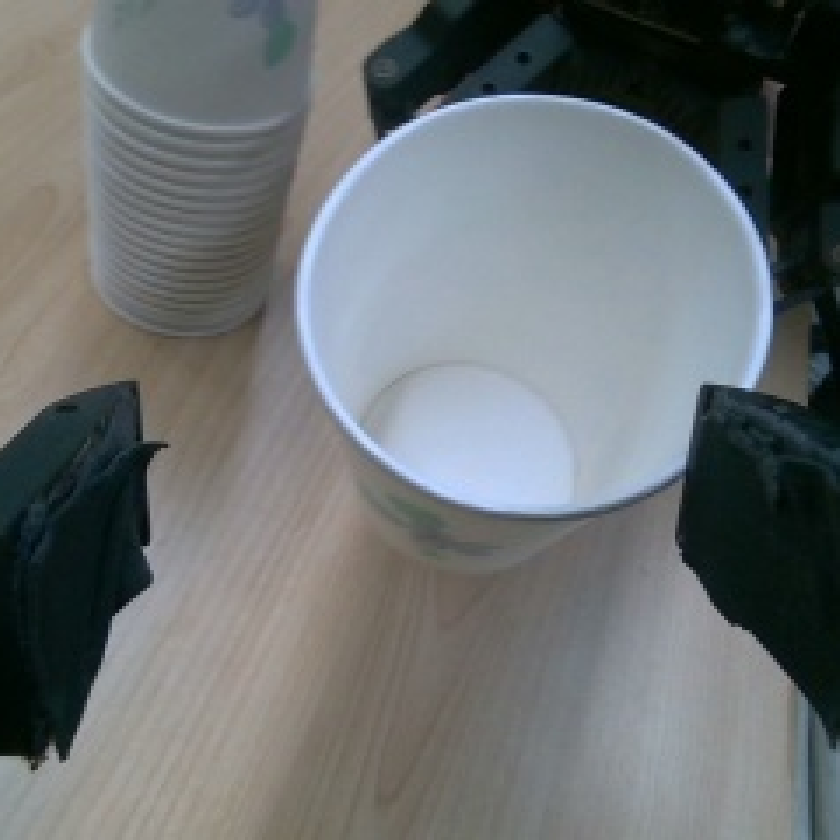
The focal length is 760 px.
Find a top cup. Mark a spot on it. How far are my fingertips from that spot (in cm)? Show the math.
Where the fingertips would meet: at (404, 470), depth ≈ 11.4 cm
Top cup: at (201, 61), depth ≈ 20.8 cm
Forward = object depth - fingertip depth = 20.8 - 11.4 = 9.4 cm
Right of the fingertips ≈ -4.8 cm
Down from the fingertips ≈ -10.6 cm
Total distance = √(forward² + right² + down²) = √(9.4² + (-4.8)² + (-10.6)²) = 15.0 cm
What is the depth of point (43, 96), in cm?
35.7
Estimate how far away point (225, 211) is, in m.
0.249
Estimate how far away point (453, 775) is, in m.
0.226
